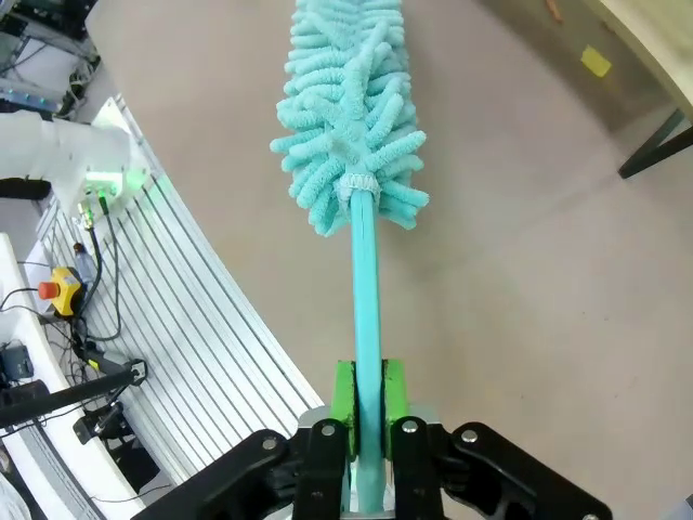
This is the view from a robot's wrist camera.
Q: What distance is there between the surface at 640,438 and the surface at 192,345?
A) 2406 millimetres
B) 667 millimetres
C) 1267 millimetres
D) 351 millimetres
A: B) 667 millimetres
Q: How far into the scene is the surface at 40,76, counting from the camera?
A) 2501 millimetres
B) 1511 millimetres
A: B) 1511 millimetres
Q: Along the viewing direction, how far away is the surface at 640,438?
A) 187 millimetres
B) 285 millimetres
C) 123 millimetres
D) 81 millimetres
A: B) 285 millimetres
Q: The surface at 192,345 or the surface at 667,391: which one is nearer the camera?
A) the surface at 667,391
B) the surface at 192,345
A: A) the surface at 667,391
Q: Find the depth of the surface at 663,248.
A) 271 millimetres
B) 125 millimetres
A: A) 271 millimetres
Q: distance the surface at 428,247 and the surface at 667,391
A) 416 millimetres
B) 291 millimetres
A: B) 291 millimetres
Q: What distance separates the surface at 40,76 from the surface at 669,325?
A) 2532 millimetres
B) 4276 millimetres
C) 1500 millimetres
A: A) 2532 millimetres
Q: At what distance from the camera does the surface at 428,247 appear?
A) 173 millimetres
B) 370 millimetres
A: B) 370 millimetres
